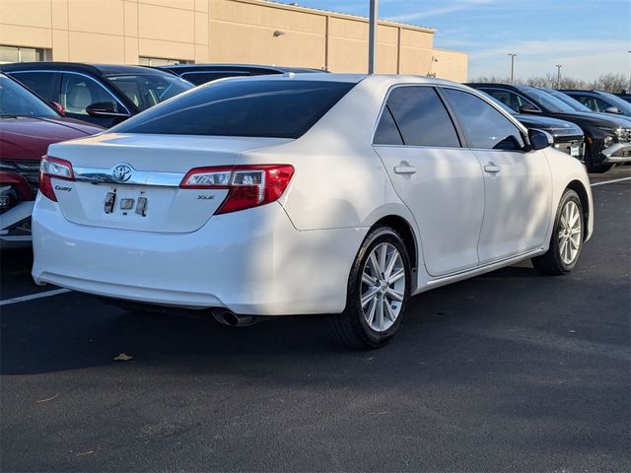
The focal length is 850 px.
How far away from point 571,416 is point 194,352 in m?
2.14

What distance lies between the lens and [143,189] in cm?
438

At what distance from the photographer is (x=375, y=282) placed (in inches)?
194

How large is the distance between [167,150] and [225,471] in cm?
173

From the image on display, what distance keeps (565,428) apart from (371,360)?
125 centimetres

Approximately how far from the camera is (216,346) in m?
5.08

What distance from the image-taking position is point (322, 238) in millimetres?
4438

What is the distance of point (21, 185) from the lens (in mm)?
6246

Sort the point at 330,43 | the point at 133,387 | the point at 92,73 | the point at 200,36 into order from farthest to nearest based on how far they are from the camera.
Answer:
the point at 330,43 > the point at 200,36 > the point at 92,73 > the point at 133,387

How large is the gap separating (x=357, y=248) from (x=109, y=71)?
603cm

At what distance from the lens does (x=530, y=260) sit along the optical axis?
764cm

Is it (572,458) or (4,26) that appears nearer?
(572,458)

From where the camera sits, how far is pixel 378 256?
4.95m

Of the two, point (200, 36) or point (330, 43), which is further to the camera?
point (330, 43)

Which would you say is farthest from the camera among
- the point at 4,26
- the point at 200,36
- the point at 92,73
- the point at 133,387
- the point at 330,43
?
the point at 330,43

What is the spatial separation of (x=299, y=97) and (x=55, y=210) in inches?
62.4

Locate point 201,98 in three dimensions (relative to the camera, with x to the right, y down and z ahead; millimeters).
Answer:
(-733, -891, 5461)

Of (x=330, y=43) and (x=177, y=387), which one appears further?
(x=330, y=43)

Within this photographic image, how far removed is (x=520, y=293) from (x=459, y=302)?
0.59 m

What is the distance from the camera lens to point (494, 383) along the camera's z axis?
446 centimetres

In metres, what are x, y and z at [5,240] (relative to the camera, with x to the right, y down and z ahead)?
(-2.22, 0.03, 6.07)

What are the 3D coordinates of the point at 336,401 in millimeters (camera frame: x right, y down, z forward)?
(105, 817, 4199)

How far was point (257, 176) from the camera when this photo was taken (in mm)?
4207
